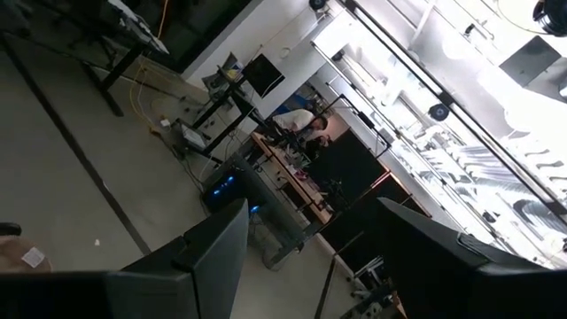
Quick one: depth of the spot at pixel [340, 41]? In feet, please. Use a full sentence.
Looking through the camera, the spot at pixel [340, 41] is about 15.9ft away.
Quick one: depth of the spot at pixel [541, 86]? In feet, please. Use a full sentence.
Looking through the camera, the spot at pixel [541, 86] is about 6.9ft away.
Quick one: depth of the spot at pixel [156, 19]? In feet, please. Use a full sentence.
Looking through the camera, the spot at pixel [156, 19] is about 12.1ft away.
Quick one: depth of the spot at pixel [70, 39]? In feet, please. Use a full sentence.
Looking through the camera, the spot at pixel [70, 39] is about 10.8ft away.
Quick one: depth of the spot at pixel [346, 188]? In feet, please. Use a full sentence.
Looking through the camera, the spot at pixel [346, 188] is about 11.5ft away.
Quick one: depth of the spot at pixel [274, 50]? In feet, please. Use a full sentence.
Looking through the camera, the spot at pixel [274, 50] is about 16.2ft away.
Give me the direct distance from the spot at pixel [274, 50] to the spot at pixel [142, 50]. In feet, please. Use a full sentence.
The distance from the spot at pixel [274, 50] to the spot at pixel [142, 50] is 8.1ft.
